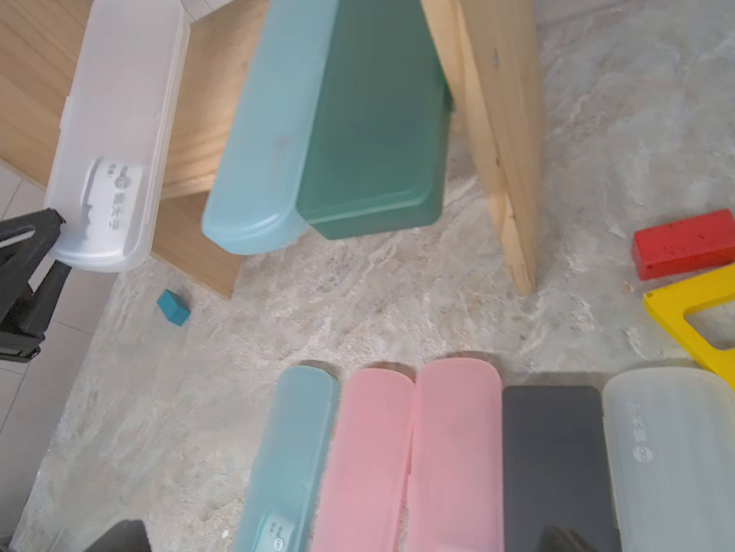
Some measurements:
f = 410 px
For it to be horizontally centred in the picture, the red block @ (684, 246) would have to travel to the left.
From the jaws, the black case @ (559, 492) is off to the right as seen in the photo.
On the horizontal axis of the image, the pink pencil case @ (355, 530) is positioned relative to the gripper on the right.
